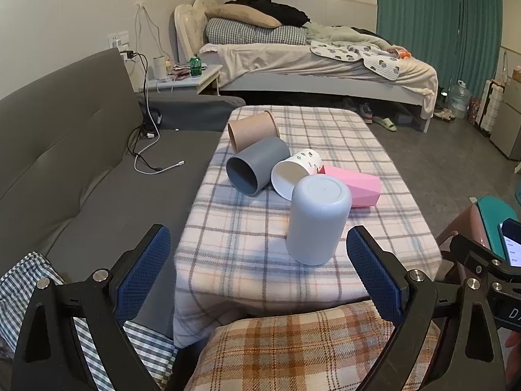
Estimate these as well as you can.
farther target (the white patterned cup near <306, 162>, the beige cup near <248, 131>): beige cup
the pale grey cup near <271, 152> max extent (cm): 12
the pale grey cup near <271, 152> breadth (cm): 6
the pale grey cup near <271, 152> depth (from camera) (cm): 39
